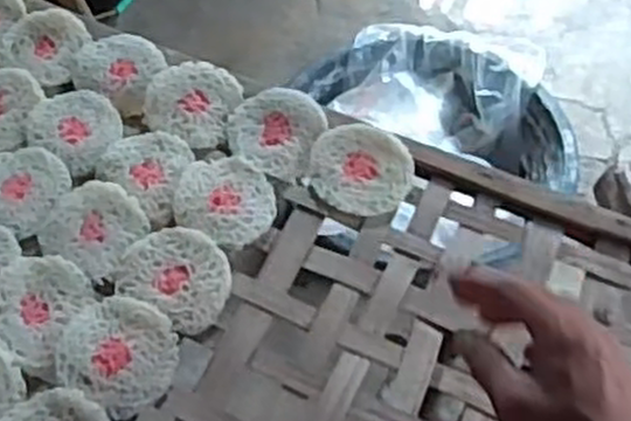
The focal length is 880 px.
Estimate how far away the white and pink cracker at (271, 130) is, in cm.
69.9
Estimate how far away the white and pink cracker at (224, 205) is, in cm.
66.4
